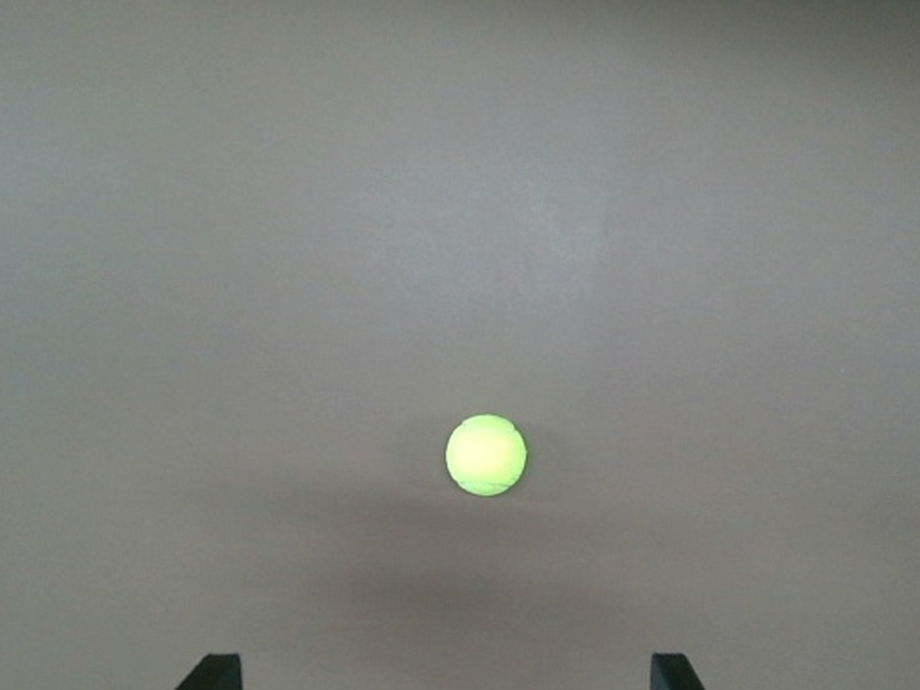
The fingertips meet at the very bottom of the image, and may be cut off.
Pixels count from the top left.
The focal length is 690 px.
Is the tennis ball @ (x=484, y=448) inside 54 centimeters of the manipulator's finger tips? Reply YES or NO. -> YES
